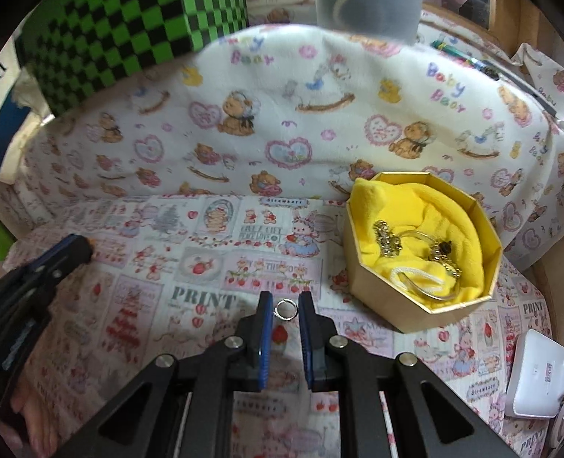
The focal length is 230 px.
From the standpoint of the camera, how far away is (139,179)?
0.695 feet

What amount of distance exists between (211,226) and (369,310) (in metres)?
0.146

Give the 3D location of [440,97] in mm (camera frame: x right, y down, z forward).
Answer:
(102, -87, 103)

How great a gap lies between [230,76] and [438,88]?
5.32 inches

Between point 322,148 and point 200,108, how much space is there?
3.81 inches

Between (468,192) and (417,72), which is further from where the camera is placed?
(468,192)

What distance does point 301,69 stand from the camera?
11.7 cm

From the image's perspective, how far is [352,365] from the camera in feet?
0.206

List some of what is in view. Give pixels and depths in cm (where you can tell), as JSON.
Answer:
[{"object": "thin silver ring", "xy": [278, 310]}, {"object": "gold octagonal box", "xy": [380, 297], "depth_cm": 12.3}]

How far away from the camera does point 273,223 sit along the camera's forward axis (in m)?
0.192

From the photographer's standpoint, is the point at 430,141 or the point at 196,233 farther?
the point at 196,233

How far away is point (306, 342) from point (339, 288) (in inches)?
3.25

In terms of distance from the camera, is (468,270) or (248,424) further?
(468,270)

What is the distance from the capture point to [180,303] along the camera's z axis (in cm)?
15.3

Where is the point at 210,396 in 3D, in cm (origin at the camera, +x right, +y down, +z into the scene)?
(-2.1, 4.7, 5.0)

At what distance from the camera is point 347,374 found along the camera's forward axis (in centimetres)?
6.0

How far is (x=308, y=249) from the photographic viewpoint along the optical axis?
177 millimetres

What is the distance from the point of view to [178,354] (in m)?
0.129
